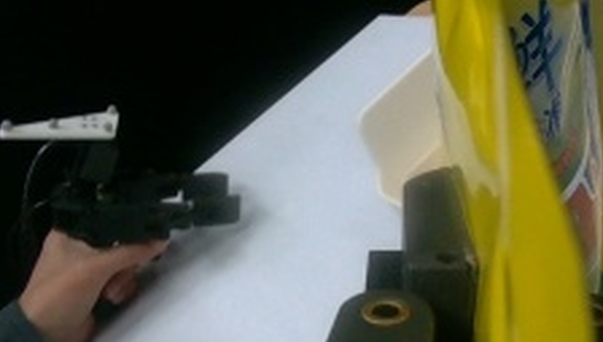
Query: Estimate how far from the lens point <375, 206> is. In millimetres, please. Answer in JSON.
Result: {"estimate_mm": 442}
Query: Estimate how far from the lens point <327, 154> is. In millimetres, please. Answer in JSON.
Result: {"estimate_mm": 537}
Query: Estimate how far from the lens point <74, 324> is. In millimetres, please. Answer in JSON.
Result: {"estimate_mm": 472}
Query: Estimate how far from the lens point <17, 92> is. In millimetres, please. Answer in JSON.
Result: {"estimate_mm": 955}
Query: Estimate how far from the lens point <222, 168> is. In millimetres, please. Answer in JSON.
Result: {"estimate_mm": 630}
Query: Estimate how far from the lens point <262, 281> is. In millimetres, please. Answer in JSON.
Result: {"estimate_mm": 445}
